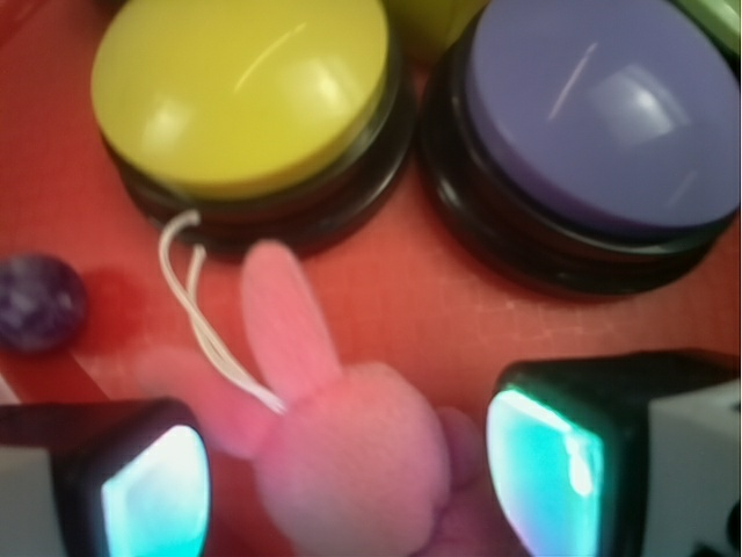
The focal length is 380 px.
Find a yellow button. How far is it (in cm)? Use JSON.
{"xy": [227, 99], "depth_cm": 7.5}
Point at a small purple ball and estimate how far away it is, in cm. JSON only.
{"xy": [42, 290], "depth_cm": 8.7}
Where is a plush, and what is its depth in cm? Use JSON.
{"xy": [366, 470], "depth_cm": 5.6}
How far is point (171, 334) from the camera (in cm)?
10.1
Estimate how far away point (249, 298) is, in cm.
6.2
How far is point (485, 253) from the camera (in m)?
0.091
